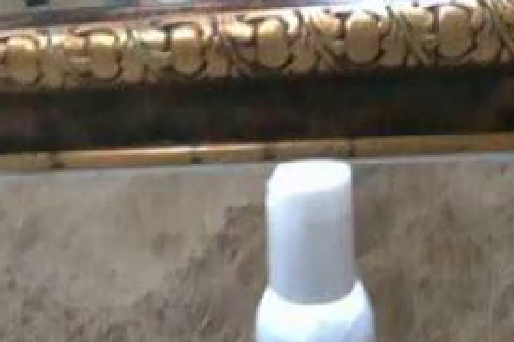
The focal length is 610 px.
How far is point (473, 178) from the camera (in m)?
0.281
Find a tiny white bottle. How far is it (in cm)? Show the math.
Pixel: (313, 309)
Edges: (257, 307), (371, 307)
Size in the image = 371 − 257 = 114 px
Real size ≈ 3.5 cm
Depth = focal length × real size ÷ size in the image = 610 × 3.5 ÷ 114 = 18.7 cm
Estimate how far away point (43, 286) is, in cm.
31.1
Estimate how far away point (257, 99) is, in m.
0.281
